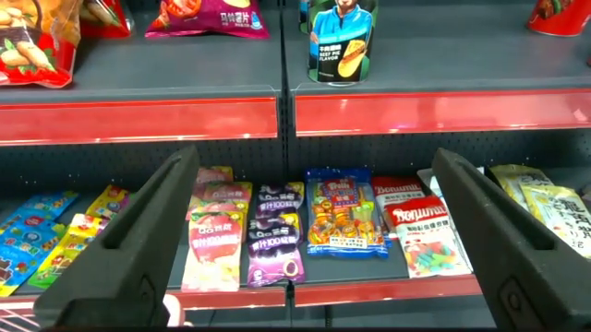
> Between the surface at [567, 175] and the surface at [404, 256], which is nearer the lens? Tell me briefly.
Looks like the surface at [404, 256].
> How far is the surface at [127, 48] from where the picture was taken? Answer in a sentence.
That's 15.2 inches.
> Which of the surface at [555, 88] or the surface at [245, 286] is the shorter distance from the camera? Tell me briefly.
Going with the surface at [555, 88].
